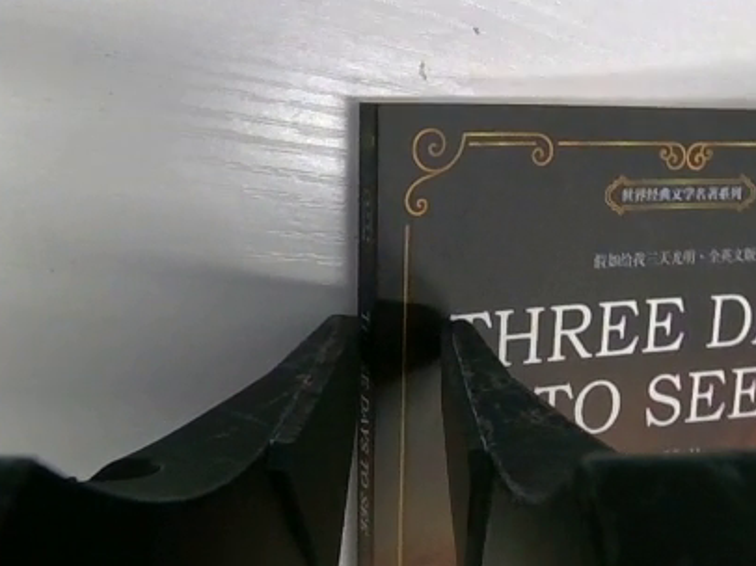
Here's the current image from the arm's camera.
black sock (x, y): Not in view
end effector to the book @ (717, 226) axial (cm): 2.7
